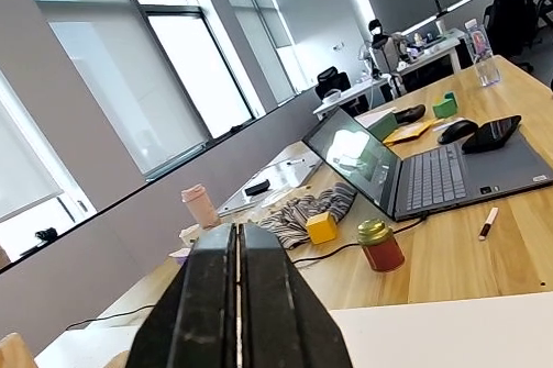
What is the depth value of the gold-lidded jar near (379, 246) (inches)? 20.4 in
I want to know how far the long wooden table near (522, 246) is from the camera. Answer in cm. 43.3 cm
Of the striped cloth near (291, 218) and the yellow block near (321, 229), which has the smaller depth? the yellow block
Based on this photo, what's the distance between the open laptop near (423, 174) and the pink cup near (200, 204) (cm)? 68.5 cm
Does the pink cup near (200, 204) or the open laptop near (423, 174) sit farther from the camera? the pink cup
